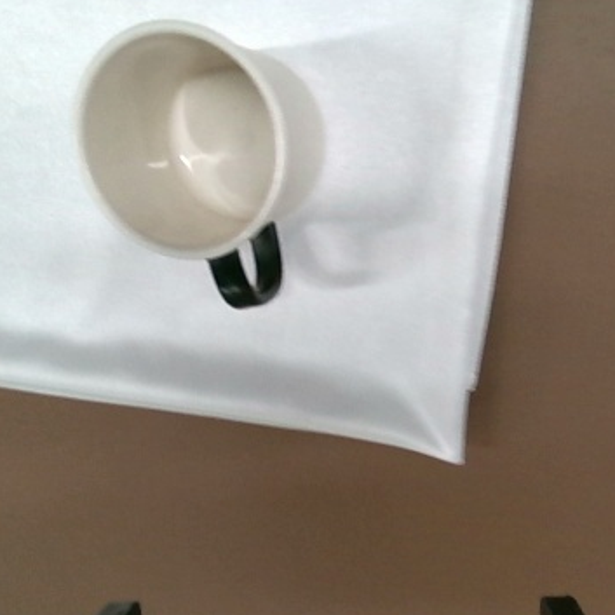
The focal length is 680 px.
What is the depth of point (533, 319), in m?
0.37
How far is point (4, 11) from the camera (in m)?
0.36
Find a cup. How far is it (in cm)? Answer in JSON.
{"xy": [201, 143], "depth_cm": 36.6}
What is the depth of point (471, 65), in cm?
33.0
